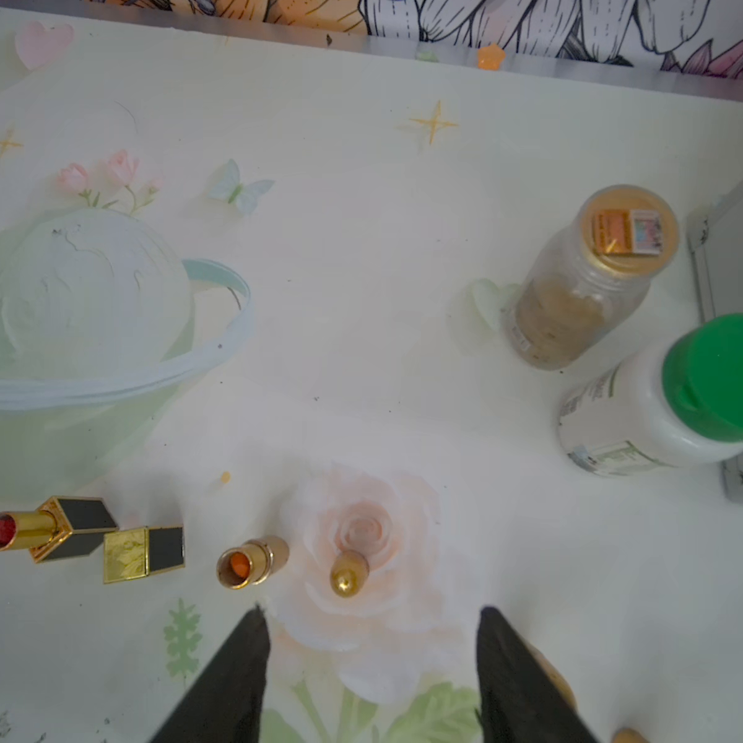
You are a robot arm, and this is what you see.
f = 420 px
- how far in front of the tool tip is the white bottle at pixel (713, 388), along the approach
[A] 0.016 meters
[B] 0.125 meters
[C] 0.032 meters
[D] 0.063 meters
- [D] 0.063 meters
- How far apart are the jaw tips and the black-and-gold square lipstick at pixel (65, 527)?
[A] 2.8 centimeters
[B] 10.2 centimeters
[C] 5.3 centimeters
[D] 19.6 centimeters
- [D] 19.6 centimeters
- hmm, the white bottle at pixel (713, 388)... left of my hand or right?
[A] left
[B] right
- [B] right
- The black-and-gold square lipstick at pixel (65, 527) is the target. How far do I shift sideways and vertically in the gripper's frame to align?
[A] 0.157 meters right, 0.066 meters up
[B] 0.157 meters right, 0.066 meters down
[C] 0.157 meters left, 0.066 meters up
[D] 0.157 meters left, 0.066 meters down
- [D] 0.157 meters left, 0.066 meters down
